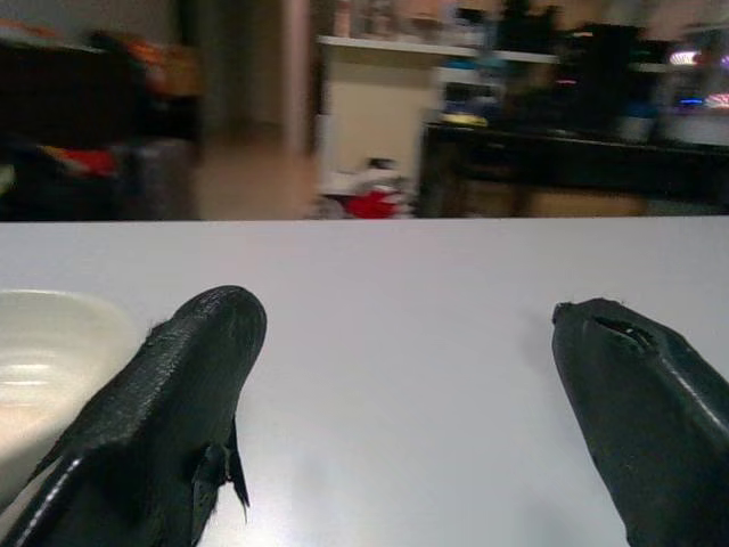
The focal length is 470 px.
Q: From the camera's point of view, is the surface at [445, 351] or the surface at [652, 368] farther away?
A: surface at [445, 351]
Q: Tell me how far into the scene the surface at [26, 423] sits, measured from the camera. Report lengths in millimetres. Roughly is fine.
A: 239
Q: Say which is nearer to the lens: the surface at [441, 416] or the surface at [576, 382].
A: surface at [576, 382]
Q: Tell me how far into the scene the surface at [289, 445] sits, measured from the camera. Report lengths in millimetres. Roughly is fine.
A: 259
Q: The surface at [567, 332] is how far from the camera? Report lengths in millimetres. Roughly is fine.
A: 96
